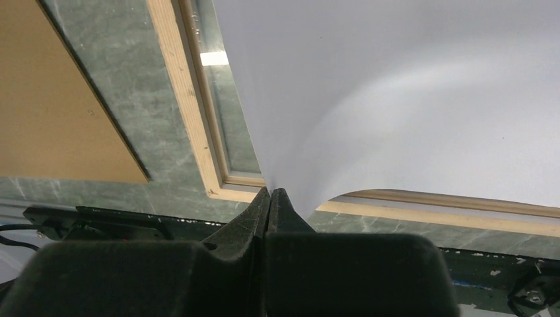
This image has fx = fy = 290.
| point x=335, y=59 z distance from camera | 17.7 centimetres |
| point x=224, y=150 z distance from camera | 24.4 centimetres |
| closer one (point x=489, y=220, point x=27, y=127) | point x=489, y=220 |
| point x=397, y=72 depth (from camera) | 17.8 centimetres |
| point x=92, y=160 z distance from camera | 28.3 centimetres |
